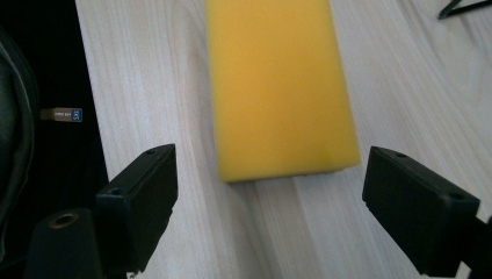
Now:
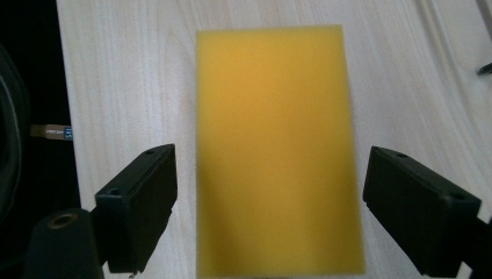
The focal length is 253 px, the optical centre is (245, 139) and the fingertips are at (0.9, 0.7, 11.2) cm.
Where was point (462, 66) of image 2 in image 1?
[424, 13]
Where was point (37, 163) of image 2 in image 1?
[48, 144]
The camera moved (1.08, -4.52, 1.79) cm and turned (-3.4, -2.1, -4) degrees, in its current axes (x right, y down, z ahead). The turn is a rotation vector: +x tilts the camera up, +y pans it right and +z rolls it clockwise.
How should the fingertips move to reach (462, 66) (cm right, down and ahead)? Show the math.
Match in image 1: (424, 13)
Lens distortion: small
Corrected for the turn = (424, 13) rotated by (3.4, 2.1, 4) degrees = (454, 4)
Disparity in y = 4 − 66 = -62 px
Pixels from centre = 4 − 139 = -135 px
Depth = (focal length × move down − pixels from centre × move ahead) / disparity = (253 × (-4.52) − (-135) × 1.79) / (-62) = (-1143.56 − (-241.65)) / (-62) = -901.91 / (-62) = 14.5 cm
Right of the camera ≈ 12.6 cm
Down from the camera ≈ -4.2 cm
From the fingertips = (right, down, depth) − fingertips = (12.6, -4.2, 14.5) − (0.9, 0.7, 11.2) = (11.7, -4.9, 3.3) cm
If I closed now, would that point be between the fingertips? no
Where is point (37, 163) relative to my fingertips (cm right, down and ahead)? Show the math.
Match in image 1: (48, 144)
Lens distortion: small
Corrected for the turn = (48, 144) rotated by (3.4, 2.1, 4) degrees = (63, 116)
Disparity in y = 116 − 163 = -47 px
Pixels from centre = 116 − 139 = -23 px
Depth = (focal length × move down − pixels from centre × move ahead) / disparity = (253 × (-4.52) − (-23) × 1.79) / (-47) = (-1143.56 − (-41.17)) / (-47) = -1102.39 / (-47) = 23.5 cm
Right of the camera ≈ -19.5 cm
Down from the camera ≈ 2.3 cm
From the fingertips = (right, down, depth) − fingertips = (-19.5, 2.3, 23.5) − (0.9, 0.7, 11.2) = (-20.4, 1.6, 12.3) cm
If I closed now, would that point be between the fingertips? no
